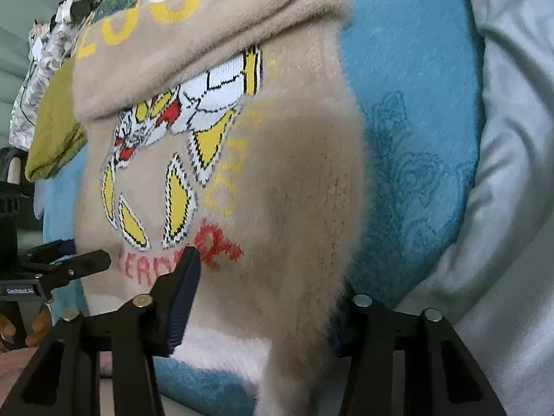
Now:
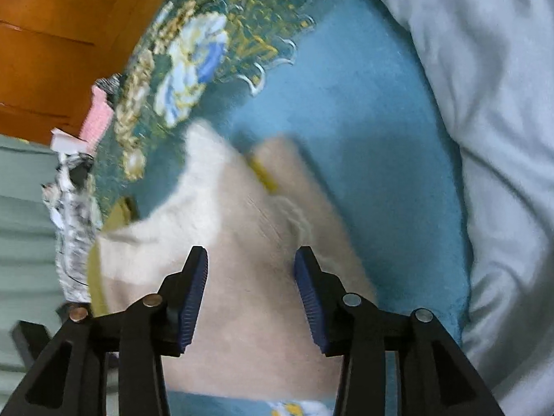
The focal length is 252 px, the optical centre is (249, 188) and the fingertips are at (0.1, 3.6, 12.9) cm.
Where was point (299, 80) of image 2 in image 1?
out of view
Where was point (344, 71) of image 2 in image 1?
out of view
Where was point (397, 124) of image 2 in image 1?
[436, 12]
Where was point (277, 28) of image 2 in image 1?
out of view
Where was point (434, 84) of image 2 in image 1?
[474, 0]
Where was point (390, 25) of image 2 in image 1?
out of view
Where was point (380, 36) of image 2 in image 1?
out of view
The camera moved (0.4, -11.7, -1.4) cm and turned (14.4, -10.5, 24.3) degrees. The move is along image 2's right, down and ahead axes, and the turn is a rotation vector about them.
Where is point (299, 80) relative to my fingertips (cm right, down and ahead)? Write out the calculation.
Match in image 1: out of view, so can't triangulate
Depth ≈ 20.8 cm
Right of the camera ≈ 4.5 cm
Down from the camera ≈ -9.7 cm
From the fingertips = (right, down, depth) - fingertips = (4.5, -9.7, 20.8) - (0.1, 3.6, 12.9) = (4.4, -13.3, 7.9) cm
Between the fingers? no
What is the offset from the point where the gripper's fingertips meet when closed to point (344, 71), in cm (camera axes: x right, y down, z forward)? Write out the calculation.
Match in image 1: out of view, so can't triangulate
Depth ≈ 17.7 cm
Right of the camera ≈ 7.7 cm
Down from the camera ≈ -9.4 cm
From the fingertips = (right, down, depth) - fingertips = (7.7, -9.4, 17.7) - (0.1, 3.6, 12.9) = (7.6, -13.0, 4.8) cm
Between the fingers? no
